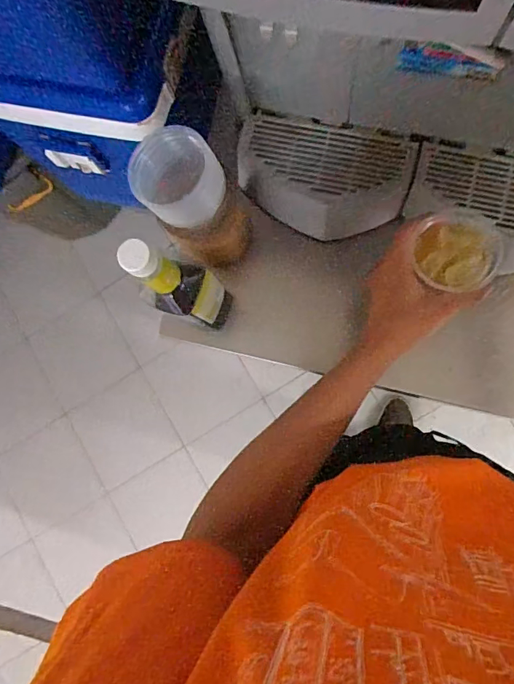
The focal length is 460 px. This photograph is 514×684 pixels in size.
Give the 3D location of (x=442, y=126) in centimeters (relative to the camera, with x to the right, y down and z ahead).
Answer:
(22.7, -26.4, 55.6)

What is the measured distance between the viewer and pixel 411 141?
569mm

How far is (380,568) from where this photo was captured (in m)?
0.28

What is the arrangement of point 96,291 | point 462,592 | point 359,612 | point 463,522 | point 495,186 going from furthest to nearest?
point 96,291
point 495,186
point 463,522
point 462,592
point 359,612

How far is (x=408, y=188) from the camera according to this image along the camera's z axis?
1.918ft

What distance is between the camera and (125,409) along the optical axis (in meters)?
1.54

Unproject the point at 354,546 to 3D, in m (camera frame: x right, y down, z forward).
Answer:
(0.061, 0.129, 0.286)

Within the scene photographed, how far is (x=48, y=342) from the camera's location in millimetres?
1541

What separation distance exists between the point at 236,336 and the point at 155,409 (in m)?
0.94

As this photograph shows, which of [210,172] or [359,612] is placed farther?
[210,172]

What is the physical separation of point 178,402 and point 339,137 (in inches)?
43.25

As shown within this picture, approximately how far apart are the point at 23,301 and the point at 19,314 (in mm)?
47

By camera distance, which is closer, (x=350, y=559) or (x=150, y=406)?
(x=350, y=559)

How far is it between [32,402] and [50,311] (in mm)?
324

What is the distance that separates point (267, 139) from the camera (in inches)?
23.27

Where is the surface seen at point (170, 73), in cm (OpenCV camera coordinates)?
(-11.7, -36.0, 61.1)

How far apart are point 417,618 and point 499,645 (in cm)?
4.2

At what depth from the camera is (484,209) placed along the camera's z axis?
56.9 centimetres

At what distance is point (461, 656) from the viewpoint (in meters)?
0.23

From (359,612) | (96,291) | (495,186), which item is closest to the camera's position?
(359,612)

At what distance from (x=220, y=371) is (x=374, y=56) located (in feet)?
3.77

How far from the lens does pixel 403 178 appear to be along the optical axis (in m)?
0.58

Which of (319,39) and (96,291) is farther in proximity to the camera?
(96,291)
